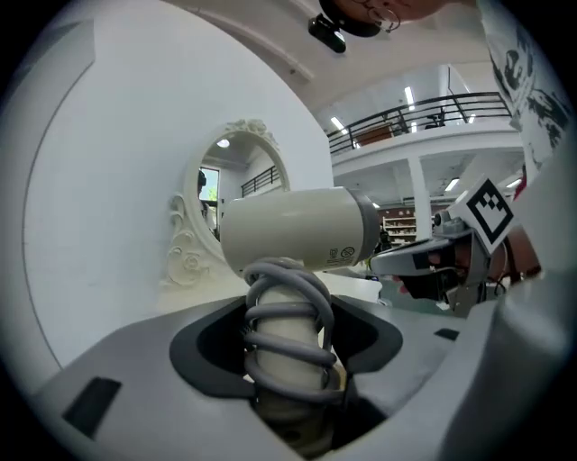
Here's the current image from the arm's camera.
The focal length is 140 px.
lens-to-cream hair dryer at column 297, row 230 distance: 9.2 centimeters
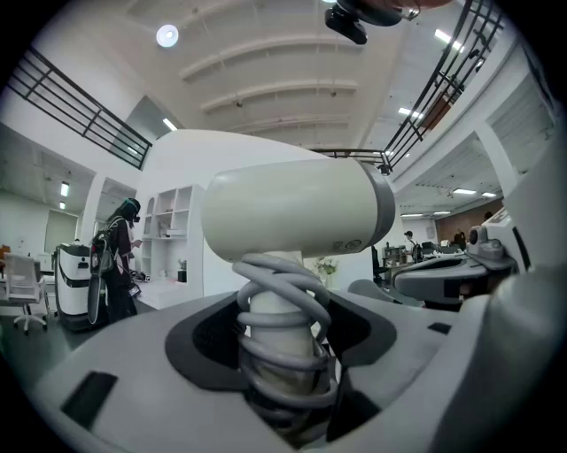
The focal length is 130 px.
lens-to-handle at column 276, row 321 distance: 7.0 centimeters
